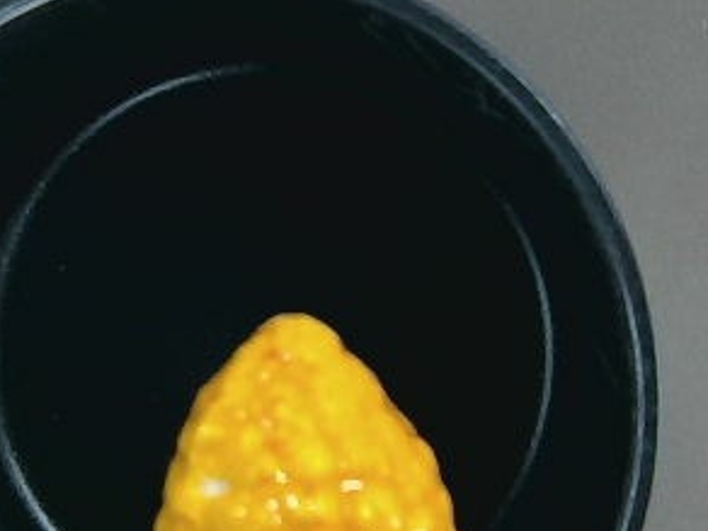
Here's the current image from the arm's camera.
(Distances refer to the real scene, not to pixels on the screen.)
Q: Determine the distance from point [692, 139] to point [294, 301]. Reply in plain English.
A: ~10.5 cm
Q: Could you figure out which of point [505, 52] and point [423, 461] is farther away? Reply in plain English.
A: Point [505, 52] lies farther out.
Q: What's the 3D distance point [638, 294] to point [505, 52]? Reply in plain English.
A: 10.5 cm
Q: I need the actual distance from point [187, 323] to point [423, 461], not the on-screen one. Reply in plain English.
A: Looks like 14.7 cm.
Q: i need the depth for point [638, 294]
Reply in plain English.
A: 20.5 cm, roughly.
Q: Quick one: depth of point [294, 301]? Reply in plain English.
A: About 29.1 cm from the camera.
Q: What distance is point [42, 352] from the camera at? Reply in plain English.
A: Its depth is about 29.5 cm.
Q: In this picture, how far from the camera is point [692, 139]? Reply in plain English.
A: Close to 28.8 cm.
